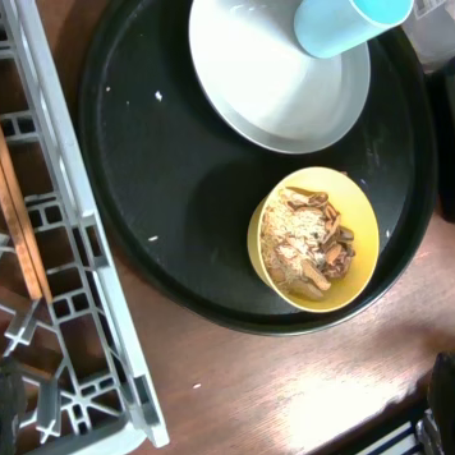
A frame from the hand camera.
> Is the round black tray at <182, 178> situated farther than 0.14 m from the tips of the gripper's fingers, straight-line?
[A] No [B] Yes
B
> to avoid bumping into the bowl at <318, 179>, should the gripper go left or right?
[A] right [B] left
B
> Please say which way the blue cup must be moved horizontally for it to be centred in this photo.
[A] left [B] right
A
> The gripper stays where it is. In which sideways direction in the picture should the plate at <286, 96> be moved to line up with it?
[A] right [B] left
B
